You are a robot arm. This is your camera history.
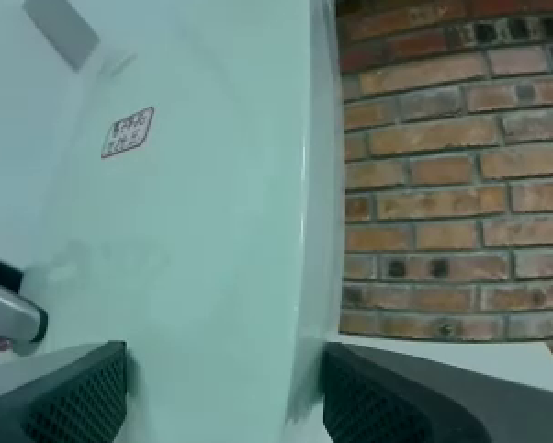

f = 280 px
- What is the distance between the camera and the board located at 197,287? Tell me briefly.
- Its depth is about 8.5 cm.
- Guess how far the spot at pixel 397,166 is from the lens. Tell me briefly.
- Approximately 49.2 cm.
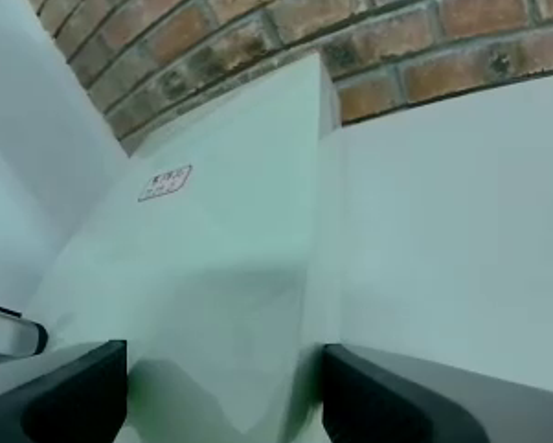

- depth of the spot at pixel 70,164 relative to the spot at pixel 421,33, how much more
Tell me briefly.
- The spot at pixel 70,164 sits 12.7 cm further back.
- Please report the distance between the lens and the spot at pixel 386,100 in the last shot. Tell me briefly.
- That's 32.0 cm.
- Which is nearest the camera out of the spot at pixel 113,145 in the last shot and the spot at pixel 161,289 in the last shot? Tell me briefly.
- The spot at pixel 161,289 in the last shot, by the look of it.
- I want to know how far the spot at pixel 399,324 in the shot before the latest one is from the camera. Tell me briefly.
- 52.3 cm, roughly.
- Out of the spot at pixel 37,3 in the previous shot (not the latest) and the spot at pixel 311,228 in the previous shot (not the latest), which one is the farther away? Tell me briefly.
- The spot at pixel 37,3 in the previous shot (not the latest) lies farther out.
